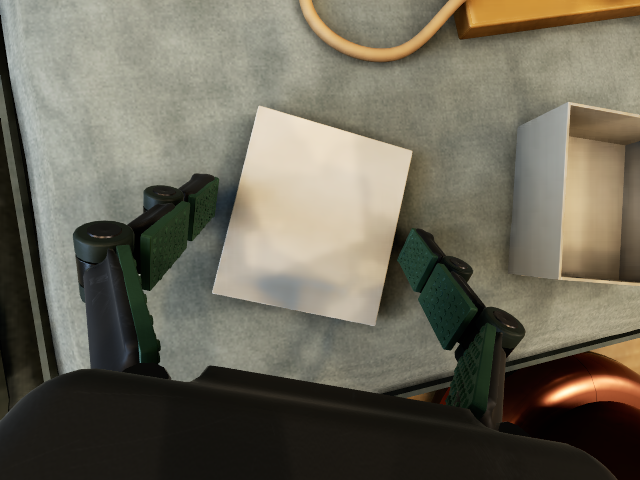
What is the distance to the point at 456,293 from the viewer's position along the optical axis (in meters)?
0.127

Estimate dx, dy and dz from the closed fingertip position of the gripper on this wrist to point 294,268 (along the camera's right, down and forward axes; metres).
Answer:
(-0.012, 0.024, 0.006)

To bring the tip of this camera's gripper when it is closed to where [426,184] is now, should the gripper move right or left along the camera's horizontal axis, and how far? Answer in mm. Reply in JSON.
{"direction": "right", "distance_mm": 77}

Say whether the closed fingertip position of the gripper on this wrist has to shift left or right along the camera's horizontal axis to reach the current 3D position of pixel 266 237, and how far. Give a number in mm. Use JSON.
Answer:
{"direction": "left", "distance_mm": 28}

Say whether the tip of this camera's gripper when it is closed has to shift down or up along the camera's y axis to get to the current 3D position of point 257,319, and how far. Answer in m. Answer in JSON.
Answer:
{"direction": "down", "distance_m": 0.058}

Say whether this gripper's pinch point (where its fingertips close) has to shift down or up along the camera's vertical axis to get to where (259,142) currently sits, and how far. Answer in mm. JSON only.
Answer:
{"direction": "up", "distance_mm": 51}

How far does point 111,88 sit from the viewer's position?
17.9 cm

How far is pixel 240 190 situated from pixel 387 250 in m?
0.096

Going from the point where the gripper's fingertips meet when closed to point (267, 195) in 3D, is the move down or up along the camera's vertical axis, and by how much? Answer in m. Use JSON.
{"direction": "up", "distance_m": 0.020}

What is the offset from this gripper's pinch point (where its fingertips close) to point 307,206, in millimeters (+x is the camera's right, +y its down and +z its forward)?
(-5, -14, 8)

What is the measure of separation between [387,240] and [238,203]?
0.093 metres

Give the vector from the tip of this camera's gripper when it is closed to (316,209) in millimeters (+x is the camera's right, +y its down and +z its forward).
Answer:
(1, -12, 9)

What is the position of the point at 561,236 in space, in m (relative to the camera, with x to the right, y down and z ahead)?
(0.144, -0.002, 0.176)

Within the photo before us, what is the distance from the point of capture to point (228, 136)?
7.38 inches

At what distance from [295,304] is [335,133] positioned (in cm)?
10.7

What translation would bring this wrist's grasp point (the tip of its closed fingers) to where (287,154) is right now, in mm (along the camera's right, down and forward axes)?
(-16, -45, 7)

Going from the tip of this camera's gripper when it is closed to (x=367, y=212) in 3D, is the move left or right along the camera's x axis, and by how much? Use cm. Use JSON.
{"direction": "right", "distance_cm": 3.3}

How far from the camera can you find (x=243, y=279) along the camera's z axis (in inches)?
6.75

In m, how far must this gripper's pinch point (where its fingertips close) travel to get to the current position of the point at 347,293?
0.045

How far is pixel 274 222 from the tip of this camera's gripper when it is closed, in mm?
25
